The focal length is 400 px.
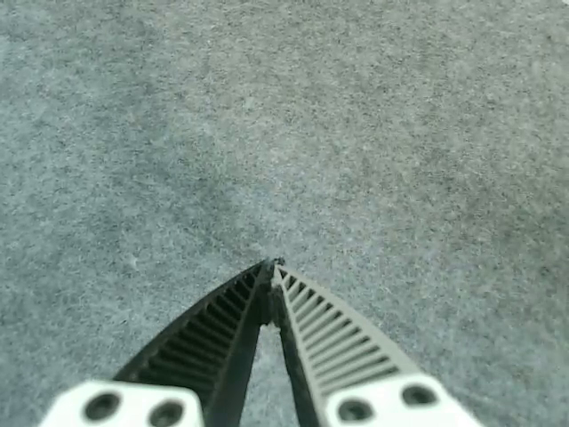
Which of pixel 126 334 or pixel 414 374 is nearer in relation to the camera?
pixel 414 374

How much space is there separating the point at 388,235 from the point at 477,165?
0.238 ft

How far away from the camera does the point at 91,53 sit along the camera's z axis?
0.772 ft

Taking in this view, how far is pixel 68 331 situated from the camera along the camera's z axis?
0.178 m

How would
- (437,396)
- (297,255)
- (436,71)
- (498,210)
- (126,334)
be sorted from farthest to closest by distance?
(436,71), (498,210), (297,255), (126,334), (437,396)

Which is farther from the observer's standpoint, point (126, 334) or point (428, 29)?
point (428, 29)

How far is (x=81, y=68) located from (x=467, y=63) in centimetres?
23.7

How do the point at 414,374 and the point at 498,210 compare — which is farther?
the point at 498,210

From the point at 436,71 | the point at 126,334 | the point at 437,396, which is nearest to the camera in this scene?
the point at 437,396

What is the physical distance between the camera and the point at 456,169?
231 millimetres

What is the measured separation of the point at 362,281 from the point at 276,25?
0.560ft

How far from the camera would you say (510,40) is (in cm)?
27.4

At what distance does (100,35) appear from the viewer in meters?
0.241

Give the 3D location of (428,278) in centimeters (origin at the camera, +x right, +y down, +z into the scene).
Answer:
(7.3, 3.4, 20.4)

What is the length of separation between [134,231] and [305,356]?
0.443ft

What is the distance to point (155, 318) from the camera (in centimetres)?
18.4

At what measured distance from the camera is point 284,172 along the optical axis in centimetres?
21.9

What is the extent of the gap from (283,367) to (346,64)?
182mm

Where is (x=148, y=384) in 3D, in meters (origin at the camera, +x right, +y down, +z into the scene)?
(-0.027, 0.034, 0.080)

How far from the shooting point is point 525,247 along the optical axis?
0.711 feet

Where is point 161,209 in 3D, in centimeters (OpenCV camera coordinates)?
(-6.2, -0.1, 20.4)

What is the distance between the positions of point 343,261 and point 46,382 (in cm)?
14.2

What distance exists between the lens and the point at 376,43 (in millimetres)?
261
